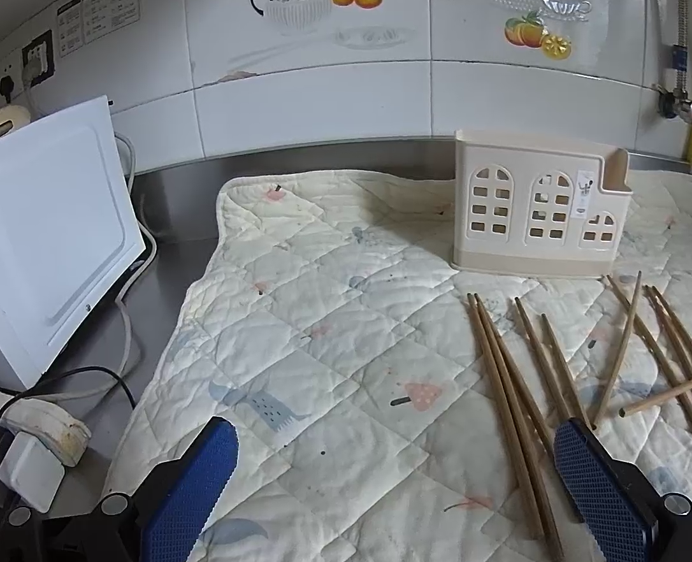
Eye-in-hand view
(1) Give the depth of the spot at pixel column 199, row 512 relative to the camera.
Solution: about 8.1 cm
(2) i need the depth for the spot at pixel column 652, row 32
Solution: about 36.6 cm
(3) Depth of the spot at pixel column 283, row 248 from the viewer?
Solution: about 50.3 cm
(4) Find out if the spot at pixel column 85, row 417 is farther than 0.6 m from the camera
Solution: no
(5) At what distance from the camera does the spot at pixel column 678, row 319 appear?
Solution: about 29.2 cm
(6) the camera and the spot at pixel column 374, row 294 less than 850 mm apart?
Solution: yes
